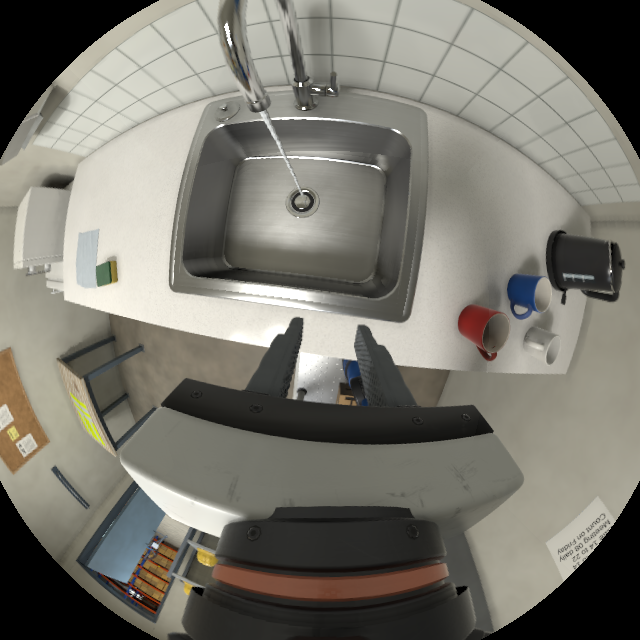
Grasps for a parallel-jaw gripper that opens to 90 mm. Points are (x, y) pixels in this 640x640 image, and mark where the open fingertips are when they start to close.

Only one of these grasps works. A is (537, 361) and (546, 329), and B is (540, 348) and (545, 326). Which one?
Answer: A

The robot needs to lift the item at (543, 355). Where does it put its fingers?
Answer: [[535, 361], [546, 328]]

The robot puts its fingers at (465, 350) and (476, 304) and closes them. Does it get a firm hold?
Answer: No

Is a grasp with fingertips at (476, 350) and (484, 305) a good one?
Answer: Yes

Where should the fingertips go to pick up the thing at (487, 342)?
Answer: [[478, 349], [495, 307]]

